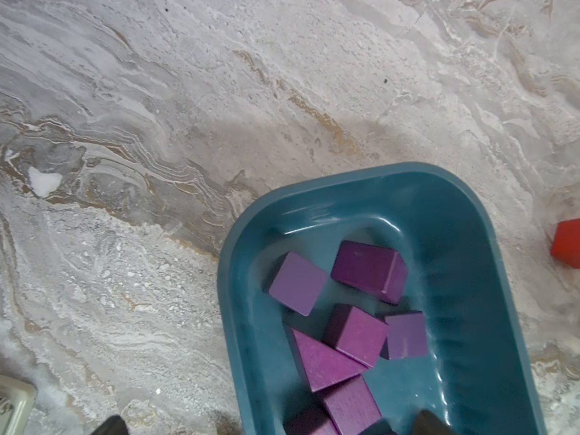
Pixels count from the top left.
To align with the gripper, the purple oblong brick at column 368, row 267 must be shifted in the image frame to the left.
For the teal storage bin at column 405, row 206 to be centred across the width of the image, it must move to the left.
